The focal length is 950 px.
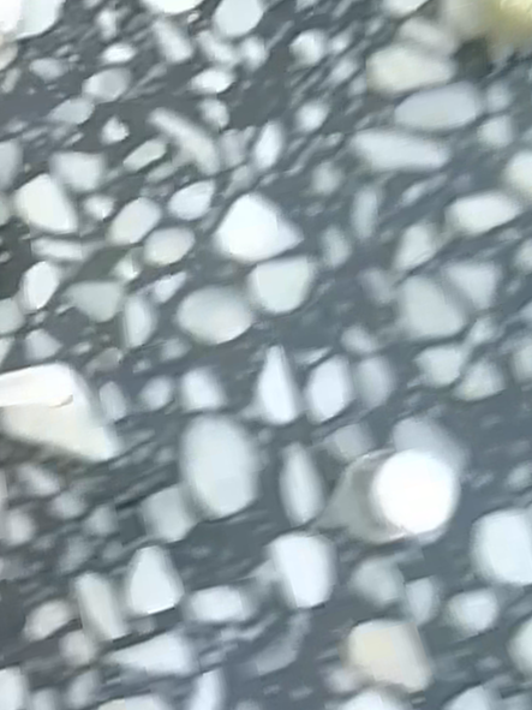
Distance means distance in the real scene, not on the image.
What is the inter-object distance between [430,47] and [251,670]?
36.5 centimetres

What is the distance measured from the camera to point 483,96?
1.853 ft

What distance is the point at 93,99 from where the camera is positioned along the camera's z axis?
0.543 meters

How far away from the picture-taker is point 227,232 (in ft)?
1.754

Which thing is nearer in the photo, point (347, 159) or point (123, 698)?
point (123, 698)

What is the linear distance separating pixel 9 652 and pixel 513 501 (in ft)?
0.898

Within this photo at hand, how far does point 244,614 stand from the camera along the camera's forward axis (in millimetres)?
507

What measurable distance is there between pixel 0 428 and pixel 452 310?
0.838 ft

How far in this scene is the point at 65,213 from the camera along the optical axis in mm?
531

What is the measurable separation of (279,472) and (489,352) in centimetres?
13.4

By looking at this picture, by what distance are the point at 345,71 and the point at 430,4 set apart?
6.9 cm

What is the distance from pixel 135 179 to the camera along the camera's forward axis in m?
0.539

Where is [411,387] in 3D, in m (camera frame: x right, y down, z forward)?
(0.078, 0.017, 0.531)

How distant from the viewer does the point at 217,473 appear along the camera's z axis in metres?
0.514

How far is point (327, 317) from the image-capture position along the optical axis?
1.753 ft

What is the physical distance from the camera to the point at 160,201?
1.764ft

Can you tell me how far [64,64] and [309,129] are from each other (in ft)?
0.491

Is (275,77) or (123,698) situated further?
(275,77)

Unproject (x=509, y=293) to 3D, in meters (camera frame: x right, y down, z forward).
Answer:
(0.136, -0.035, 0.546)

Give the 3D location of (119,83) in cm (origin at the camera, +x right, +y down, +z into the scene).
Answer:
(-8.6, -16.0, 54.5)
